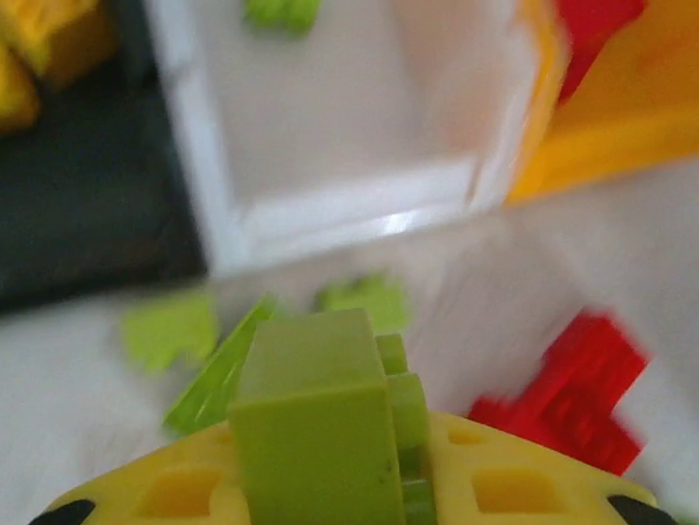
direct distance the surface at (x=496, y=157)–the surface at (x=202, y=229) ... 0.11 metres.
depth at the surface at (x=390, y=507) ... 0.07 metres.
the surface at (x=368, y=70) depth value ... 0.25 metres.
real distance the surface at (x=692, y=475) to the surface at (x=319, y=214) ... 0.23 metres.
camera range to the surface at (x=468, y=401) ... 0.25 metres.
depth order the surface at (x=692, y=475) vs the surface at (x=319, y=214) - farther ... The surface at (x=692, y=475).
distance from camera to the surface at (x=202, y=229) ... 0.18 metres.
